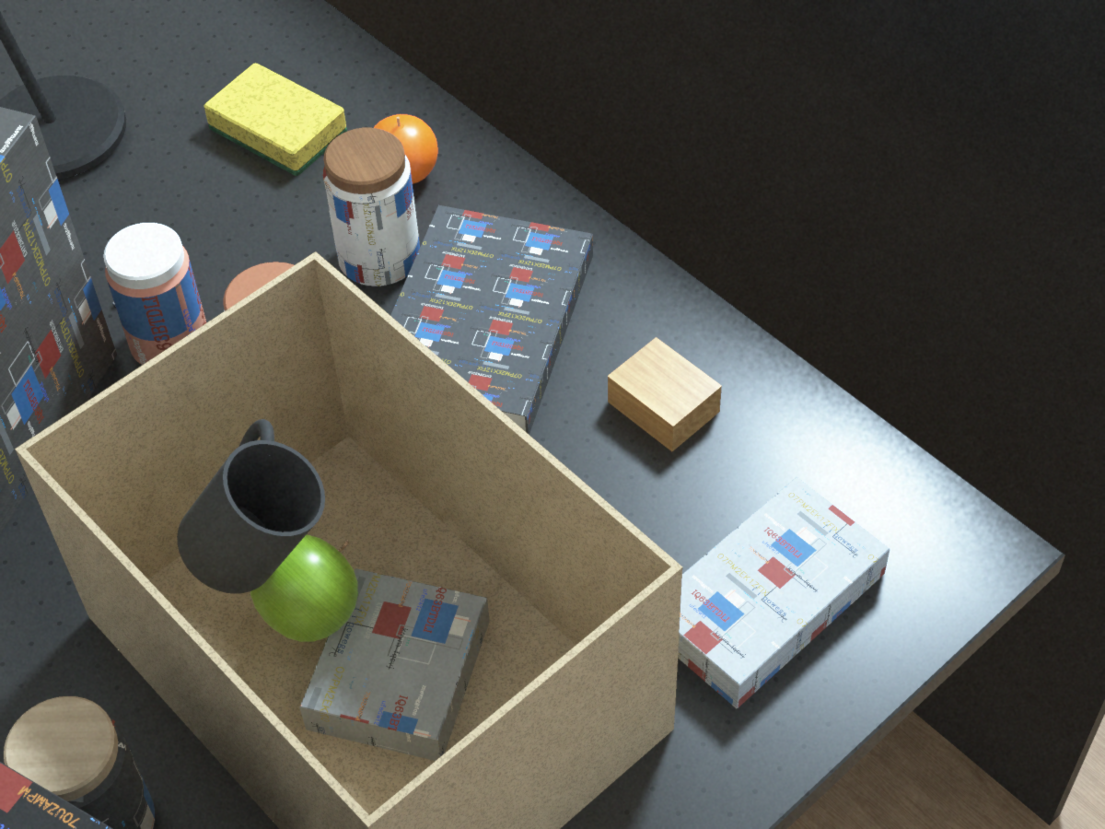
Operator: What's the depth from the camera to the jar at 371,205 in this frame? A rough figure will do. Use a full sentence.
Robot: Along the camera's viewing axis, the jar at 371,205 is 1.5 meters out.
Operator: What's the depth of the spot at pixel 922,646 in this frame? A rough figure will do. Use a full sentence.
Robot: Along the camera's viewing axis, the spot at pixel 922,646 is 1.4 meters out.
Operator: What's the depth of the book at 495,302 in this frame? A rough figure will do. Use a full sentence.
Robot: Along the camera's viewing axis, the book at 495,302 is 1.6 meters out.
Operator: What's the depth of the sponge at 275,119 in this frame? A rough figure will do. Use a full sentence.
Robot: Along the camera's viewing axis, the sponge at 275,119 is 1.7 meters out.
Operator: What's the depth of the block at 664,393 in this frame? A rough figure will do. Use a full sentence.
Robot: Along the camera's viewing axis, the block at 664,393 is 1.5 meters out.
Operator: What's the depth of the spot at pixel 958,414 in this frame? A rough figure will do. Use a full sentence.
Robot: Along the camera's viewing axis, the spot at pixel 958,414 is 1.8 meters out.
